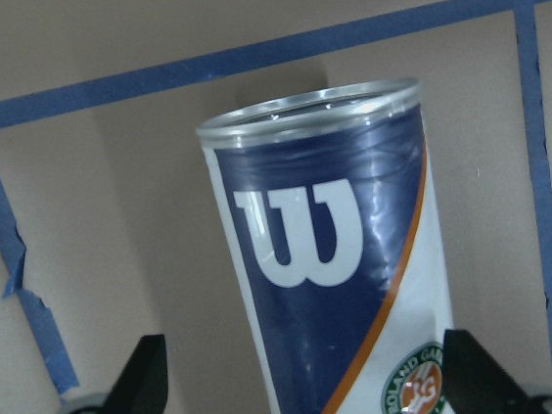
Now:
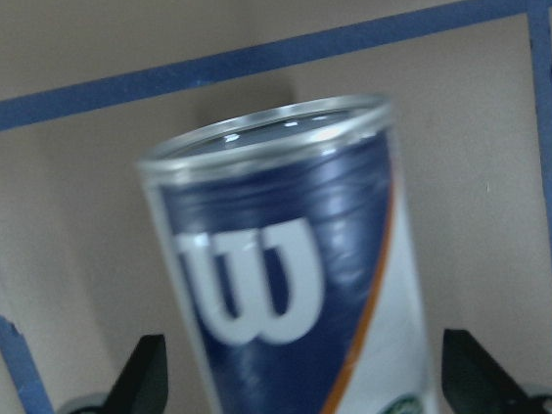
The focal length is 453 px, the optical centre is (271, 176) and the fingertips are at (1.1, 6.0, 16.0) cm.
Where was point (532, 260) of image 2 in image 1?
[521, 240]
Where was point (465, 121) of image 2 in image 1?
[456, 111]
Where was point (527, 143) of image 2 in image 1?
[514, 131]
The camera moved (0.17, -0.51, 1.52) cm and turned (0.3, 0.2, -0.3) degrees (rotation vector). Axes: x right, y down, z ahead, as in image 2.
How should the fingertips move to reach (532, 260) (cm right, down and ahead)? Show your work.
Match in image 1: (521, 240)
Lens distortion: small
Without the rotation = (521, 240) rotated by (-0.3, -0.2, 0.3) degrees = (519, 244)
Disparity in y = 244 - 260 = -16 px
Pixels from centre = 244 - 176 = 68 px
Depth = (focal length * move down - pixels from centre * move ahead) / disparity = (453 * (-0.51) - 68 * 1.52) / (-16) = (-231.03 - 103.36) / (-16) = -334.39 / (-16) = 20.9 cm
Right of the camera = (x - centre x) * depth / focal length = (532 - 271) * 20.9 / 453 = 12.0 cm
Down from the camera = (y - centre y) * depth / focal length = (260 - 176) * 20.9 / 453 = 3.9 cm
From the fingertips = (right, down, depth) - fingertips = (12.0, 3.9, 20.9) - (1.1, 6.0, 16.0) = (10.9, -2.1, 4.9) cm
Between the fingers? no
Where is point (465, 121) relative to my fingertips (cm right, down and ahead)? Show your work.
Match in image 1: (456, 111)
Lens distortion: small
Without the rotation = (456, 111) rotated by (-0.3, -0.2, 0.3) degrees = (454, 114)
Disparity in x = 454 - 465 = -11 px
Pixels from centre = 454 - 271 = 183 px
Depth = (focal length * move right - pixels from centre * move ahead) / disparity = (453 * 0.17 - 183 * 1.52) / (-11) = (77.01 - 278.16) / (-11) = -201.15 / (-11) = 18.3 cm
Right of the camera = (x - centre x) * depth / focal length = (465 - 271) * 18.3 / 453 = 7.8 cm
Down from the camera = (y - centre y) * depth / focal length = (121 - 176) * 18.3 / 453 = -2.2 cm
From the fingertips = (right, down, depth) - fingertips = (7.8, -2.2, 18.3) - (1.1, 6.0, 16.0) = (6.7, -8.2, 2.3) cm
Between the fingers? no
